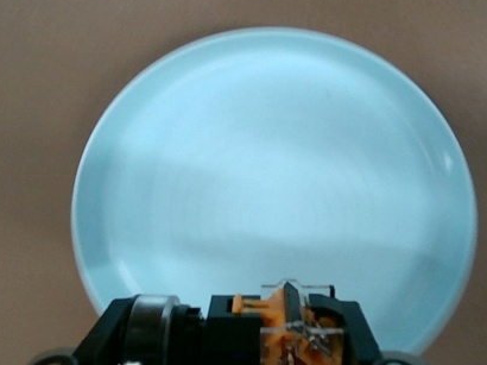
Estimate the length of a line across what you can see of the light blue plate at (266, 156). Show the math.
True span ≈ 18.0 cm
Edges: (83, 155), (474, 206)
Span in pixels = sqrt((474 - 83)^2 + (206 - 155)^2) = 394 px
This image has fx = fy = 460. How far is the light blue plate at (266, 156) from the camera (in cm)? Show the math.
Depth = focal length * true span / span in pixels = 460 * 18.0 / 394 = 21.0 cm
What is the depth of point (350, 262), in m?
0.230
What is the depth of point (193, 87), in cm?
21.0
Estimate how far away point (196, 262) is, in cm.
23.3
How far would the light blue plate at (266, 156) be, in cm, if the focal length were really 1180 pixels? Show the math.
Depth = focal length * true span / span in pixels = 1180 * 18.0 / 394 = 53.9 cm
